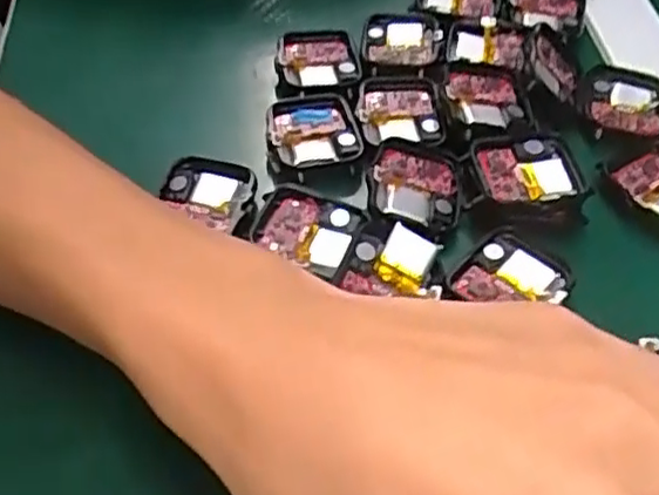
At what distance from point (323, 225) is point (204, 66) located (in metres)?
0.334

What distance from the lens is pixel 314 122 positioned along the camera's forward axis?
1.064 feet

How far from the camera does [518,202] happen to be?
28.7 cm

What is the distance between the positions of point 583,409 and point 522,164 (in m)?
0.162

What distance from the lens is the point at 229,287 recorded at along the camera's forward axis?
19.5 centimetres

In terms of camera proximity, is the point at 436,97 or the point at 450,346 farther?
the point at 436,97

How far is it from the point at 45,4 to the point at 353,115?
283 mm

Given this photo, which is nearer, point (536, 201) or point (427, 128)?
point (536, 201)

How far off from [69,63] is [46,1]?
0.081 metres

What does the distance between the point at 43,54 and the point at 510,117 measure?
401 mm

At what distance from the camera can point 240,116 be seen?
0.681m

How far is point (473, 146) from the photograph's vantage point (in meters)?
0.306

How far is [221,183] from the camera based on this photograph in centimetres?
30.5

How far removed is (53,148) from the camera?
0.253 metres

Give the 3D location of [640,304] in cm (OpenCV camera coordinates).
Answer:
(11.3, 2.1, 27.5)

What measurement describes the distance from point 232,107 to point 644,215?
416mm

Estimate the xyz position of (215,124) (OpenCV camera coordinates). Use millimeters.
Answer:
(-110, -117, 725)

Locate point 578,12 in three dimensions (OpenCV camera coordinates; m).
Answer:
(0.125, -0.118, 0.381)

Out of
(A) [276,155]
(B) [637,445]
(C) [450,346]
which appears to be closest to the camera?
(B) [637,445]

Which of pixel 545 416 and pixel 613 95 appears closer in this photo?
pixel 545 416

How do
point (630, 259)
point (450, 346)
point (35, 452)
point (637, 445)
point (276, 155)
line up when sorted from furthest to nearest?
point (276, 155)
point (630, 259)
point (35, 452)
point (450, 346)
point (637, 445)

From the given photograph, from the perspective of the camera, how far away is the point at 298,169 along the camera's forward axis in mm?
309

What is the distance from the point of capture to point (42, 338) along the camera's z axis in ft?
0.805
